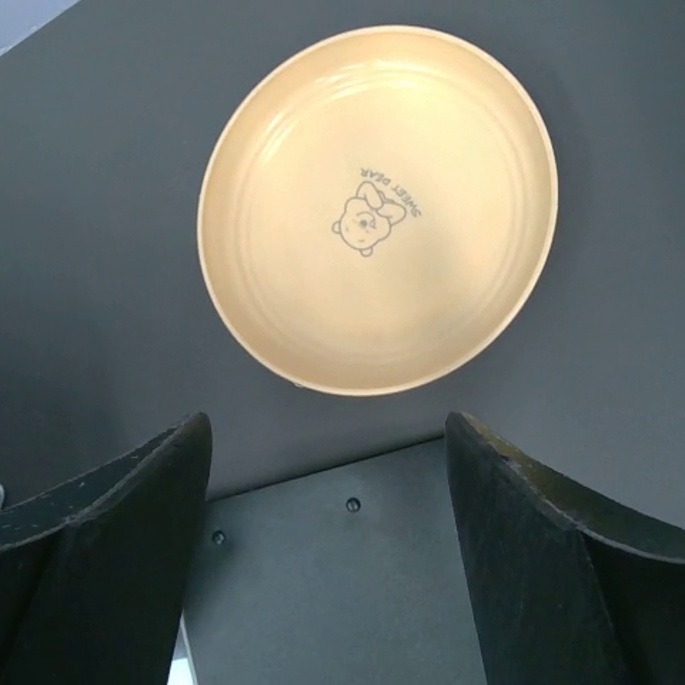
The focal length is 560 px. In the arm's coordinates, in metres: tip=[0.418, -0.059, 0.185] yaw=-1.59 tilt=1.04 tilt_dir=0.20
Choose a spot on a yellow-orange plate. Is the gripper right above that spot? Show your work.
Yellow-orange plate: pixel (377, 209)
Going straight down, the gripper lands at: (435, 420)
Error right in the image ≈ -0.027 m
Error up in the image ≈ 0.116 m
Image right, in the arm's axes = (cos(yaw), sin(yaw)) = (cos(-1.59), sin(-1.59)) = (-0.019, -1.000)
Image up, in the arm's axes = (-sin(yaw), cos(yaw)) = (1.000, -0.019)
Move = error right × image right + error up × image up = -0.027 × (-0.019, -1.000) + 0.116 × (1.000, -0.019) = (0.117, 0.025) m
New position = tip + move = (0.418, -0.059) + (0.117, 0.025) = (0.535, -0.034) m
Length of the move = √(0.117² + 0.025²) = 0.120 m
Lined up (within 0.02 m)? 0.120 ≥ 0.02, so no
